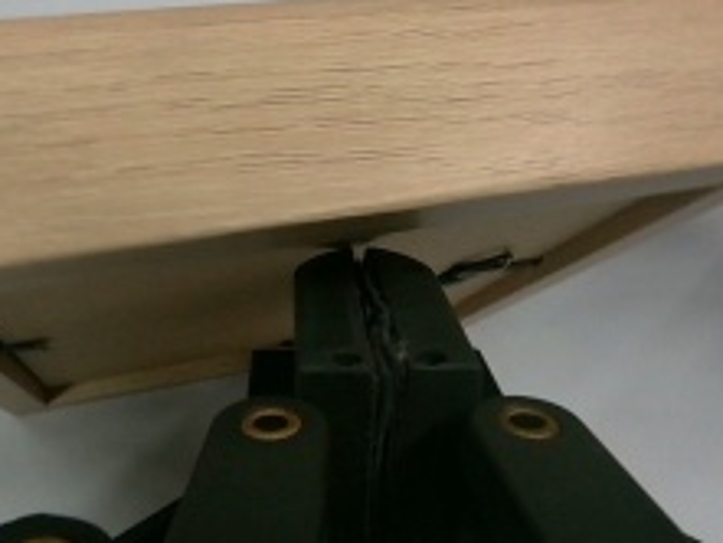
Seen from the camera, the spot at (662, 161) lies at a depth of 10 cm.
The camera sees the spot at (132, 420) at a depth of 17 cm.
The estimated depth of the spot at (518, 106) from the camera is 9 cm.
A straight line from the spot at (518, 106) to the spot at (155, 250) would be 5 cm long.
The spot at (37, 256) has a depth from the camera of 8 cm.
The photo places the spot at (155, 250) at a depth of 8 cm.
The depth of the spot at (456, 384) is 8 cm.
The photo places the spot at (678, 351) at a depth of 22 cm.
